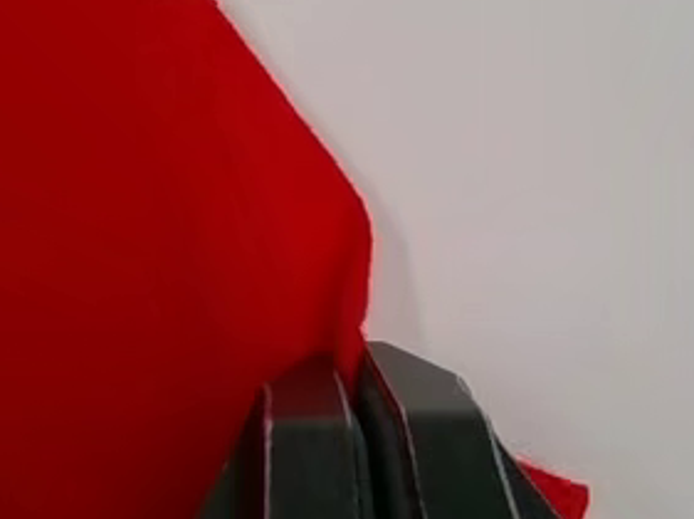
The distance from the camera to the hem near (329, 282) is 9.8 centimetres.
Of the spot at (455, 502) and the spot at (58, 275), the one with the larger depth is the spot at (58, 275).
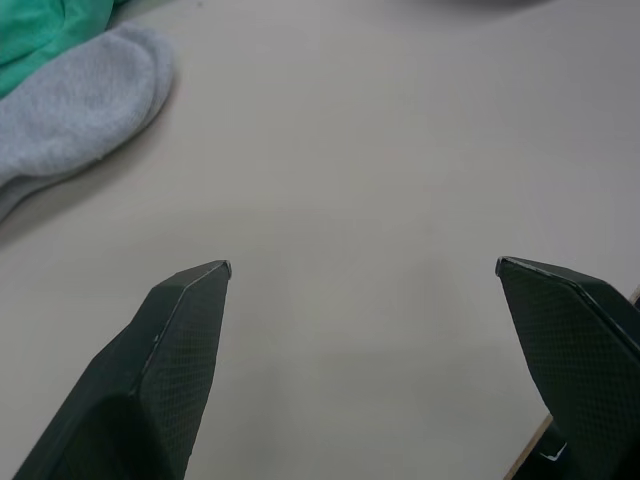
The distance from the camera to the socks near (75, 105) is 22.3 centimetres.
Of the spot at (596, 384) and the spot at (150, 118), the one with the larger depth is the spot at (150, 118).
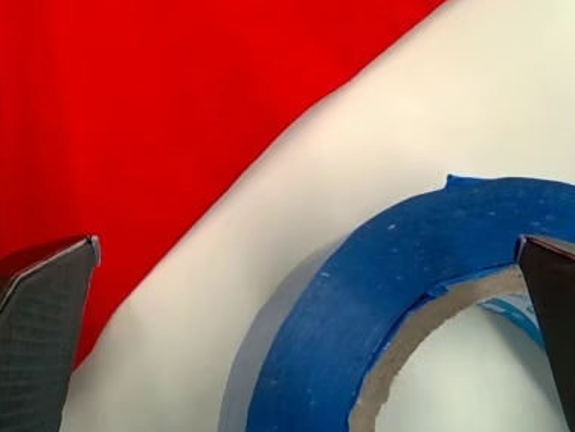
The distance from the camera to the blue tape roll near (462, 361) is 13.7 centimetres.
Of the spot at (240, 219) and the spot at (519, 23), the one with the larger depth is the spot at (519, 23).
